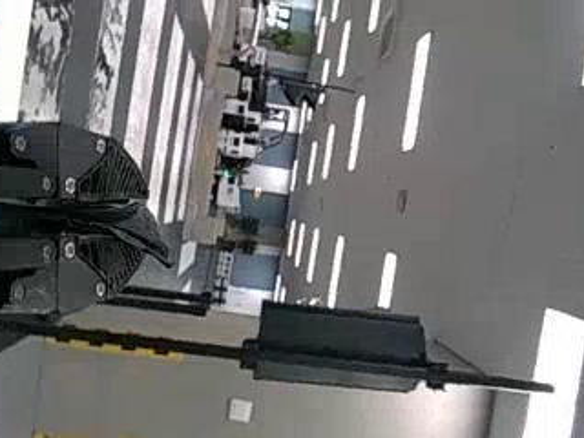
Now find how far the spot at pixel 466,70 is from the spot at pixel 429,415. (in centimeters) 272.2 centimeters
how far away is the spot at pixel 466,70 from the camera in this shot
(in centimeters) 340.3 centimeters
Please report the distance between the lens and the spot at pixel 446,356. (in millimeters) 2919 millimeters
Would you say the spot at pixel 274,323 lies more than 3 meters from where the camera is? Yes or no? No
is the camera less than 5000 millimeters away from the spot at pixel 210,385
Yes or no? Yes
